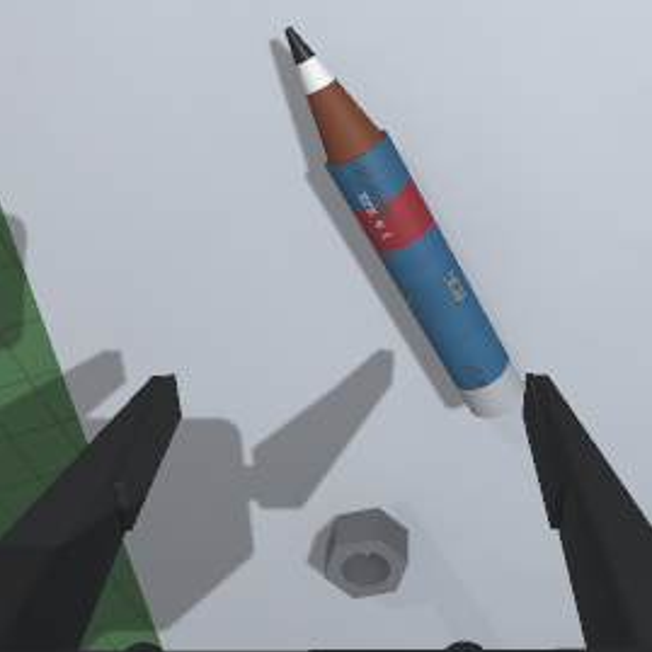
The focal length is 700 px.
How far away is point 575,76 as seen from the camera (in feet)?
0.545

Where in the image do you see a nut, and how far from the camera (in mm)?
(367, 568), 258 mm

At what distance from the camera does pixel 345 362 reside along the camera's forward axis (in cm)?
21.9

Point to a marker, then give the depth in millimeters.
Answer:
(408,241), 176 millimeters

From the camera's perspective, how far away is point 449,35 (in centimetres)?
16.4

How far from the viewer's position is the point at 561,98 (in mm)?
169

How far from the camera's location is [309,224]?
19.5 centimetres

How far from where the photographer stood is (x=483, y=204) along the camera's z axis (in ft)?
0.615

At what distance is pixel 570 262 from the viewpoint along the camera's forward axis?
195mm

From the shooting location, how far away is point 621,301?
20.0 cm
